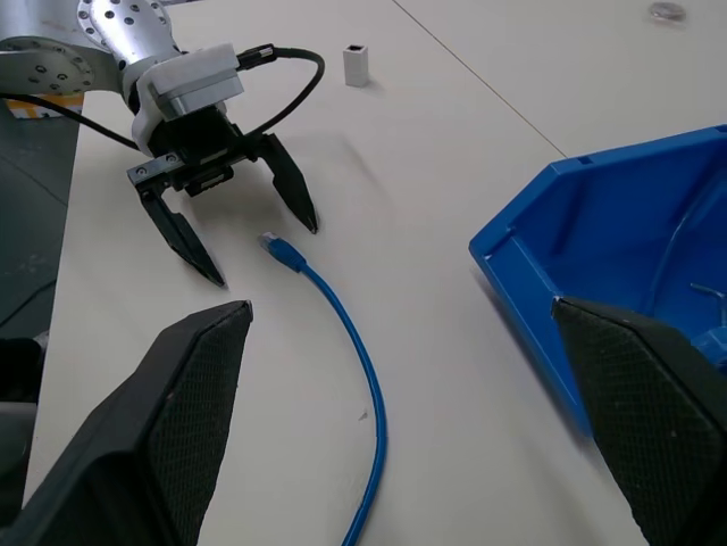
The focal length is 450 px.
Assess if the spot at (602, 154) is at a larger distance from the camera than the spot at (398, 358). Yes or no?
No
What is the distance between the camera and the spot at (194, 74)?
Approx. 9.0 inches
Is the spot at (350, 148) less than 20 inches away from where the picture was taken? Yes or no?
Yes
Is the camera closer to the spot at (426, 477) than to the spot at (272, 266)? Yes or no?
Yes
